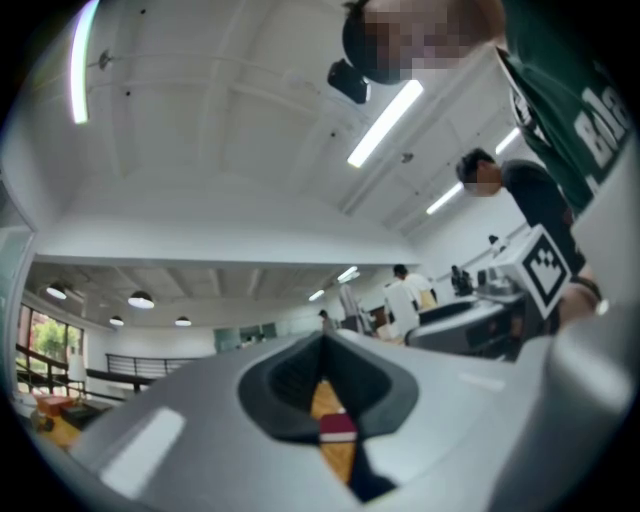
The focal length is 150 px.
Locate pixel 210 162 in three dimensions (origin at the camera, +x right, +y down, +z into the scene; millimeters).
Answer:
(-1724, -1452, 1810)

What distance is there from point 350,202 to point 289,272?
3283mm

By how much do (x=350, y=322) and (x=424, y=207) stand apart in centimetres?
353.1

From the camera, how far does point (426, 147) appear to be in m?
2.227

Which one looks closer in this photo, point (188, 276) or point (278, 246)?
point (278, 246)

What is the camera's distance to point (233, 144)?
1728 millimetres

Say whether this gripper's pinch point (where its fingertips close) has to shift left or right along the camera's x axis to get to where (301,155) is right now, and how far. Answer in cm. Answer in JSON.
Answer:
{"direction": "left", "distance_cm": 32.2}

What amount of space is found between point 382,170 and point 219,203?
276.7 centimetres

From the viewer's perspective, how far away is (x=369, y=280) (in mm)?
5918

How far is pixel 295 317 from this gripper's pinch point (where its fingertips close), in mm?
7085

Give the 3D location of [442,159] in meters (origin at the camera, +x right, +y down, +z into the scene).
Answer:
(2.677, -2.136, 2.467)

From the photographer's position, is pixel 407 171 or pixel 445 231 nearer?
pixel 407 171

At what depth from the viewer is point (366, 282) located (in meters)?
6.030

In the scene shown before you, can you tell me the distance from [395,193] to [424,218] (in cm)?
164.5

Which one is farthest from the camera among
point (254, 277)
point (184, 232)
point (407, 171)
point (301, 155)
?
point (254, 277)

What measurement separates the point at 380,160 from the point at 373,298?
489.0 centimetres

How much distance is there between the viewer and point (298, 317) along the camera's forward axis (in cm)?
655.1

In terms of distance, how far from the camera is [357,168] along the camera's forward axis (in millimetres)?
2581

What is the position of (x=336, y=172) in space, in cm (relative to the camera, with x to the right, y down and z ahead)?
(27.9, -155.2, 259.2)

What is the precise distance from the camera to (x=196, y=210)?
156.5cm

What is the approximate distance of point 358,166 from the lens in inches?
66.26

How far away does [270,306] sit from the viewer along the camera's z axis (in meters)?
6.383

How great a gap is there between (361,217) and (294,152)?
217.4 cm

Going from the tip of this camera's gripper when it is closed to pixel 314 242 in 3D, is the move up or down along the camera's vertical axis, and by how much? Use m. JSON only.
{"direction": "up", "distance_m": 0.259}

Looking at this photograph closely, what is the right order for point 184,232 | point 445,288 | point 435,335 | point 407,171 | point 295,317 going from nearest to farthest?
point 435,335 < point 184,232 < point 407,171 < point 445,288 < point 295,317

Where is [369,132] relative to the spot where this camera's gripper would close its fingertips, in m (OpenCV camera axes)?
(0.518, -1.408, 1.233)
